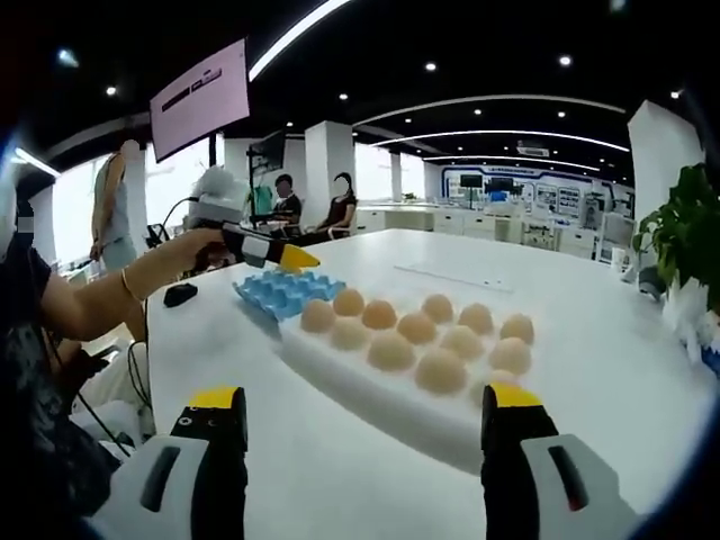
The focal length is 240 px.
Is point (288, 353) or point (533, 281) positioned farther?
point (533, 281)

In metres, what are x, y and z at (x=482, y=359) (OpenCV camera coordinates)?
(0.113, 0.077, 0.199)

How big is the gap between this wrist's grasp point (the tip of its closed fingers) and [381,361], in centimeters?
8.1

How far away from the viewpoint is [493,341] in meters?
0.223

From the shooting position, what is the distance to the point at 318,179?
4.287 m

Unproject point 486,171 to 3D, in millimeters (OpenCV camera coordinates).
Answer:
(3438, -3002, 5537)

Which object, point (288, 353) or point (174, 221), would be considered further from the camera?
point (174, 221)

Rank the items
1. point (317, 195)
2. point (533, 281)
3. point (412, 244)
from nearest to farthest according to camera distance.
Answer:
point (533, 281), point (412, 244), point (317, 195)

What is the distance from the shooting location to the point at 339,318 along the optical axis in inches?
10.00

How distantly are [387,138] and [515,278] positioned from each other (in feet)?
18.644

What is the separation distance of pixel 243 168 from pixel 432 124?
4195 millimetres

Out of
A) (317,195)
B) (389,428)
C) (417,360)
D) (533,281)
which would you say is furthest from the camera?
(317,195)

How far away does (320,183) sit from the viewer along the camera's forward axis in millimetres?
4302

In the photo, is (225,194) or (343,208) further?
(343,208)

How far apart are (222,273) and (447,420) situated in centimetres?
70.6

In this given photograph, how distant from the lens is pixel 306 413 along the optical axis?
0.191 metres

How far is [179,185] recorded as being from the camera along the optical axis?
121.31 inches

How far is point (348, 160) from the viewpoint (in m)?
4.437

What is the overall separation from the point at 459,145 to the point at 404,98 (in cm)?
286.3

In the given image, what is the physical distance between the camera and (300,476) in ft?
0.417

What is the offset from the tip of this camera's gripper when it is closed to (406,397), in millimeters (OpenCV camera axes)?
(23, 39, 41)

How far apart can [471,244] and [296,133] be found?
5.128m

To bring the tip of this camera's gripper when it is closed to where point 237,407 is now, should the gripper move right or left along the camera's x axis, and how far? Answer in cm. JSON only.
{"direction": "left", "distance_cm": 6.4}

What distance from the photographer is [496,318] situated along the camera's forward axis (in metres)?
0.267

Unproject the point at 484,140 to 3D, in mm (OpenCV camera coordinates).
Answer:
(3105, -3574, 4791)

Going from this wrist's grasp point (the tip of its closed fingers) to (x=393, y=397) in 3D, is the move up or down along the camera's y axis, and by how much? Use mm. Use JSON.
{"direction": "down", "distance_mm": 41}

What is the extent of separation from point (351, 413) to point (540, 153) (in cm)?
708.1
